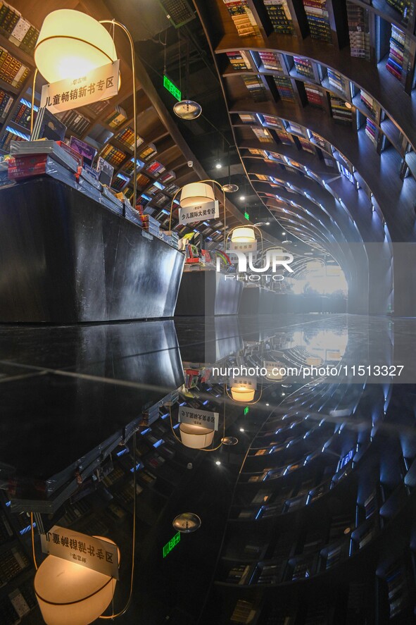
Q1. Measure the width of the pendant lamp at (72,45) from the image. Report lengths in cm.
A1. around 39cm

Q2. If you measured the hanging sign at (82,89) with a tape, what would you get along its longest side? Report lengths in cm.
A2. around 40cm

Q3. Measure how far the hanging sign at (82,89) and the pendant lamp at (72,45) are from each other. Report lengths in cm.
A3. around 23cm

